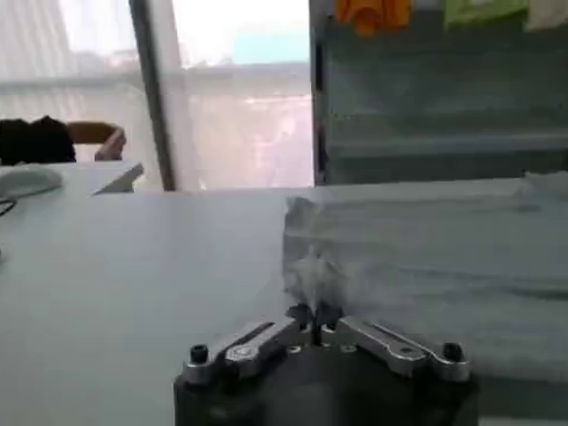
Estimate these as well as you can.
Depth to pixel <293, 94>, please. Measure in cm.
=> 163.7 cm
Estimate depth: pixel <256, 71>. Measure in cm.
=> 162.5 cm
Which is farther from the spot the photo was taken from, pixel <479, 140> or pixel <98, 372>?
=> pixel <479, 140>
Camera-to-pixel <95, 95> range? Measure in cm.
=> 177.7 cm
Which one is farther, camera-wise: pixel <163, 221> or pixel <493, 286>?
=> pixel <163, 221>
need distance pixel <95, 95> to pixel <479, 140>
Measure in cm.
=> 162.8 cm
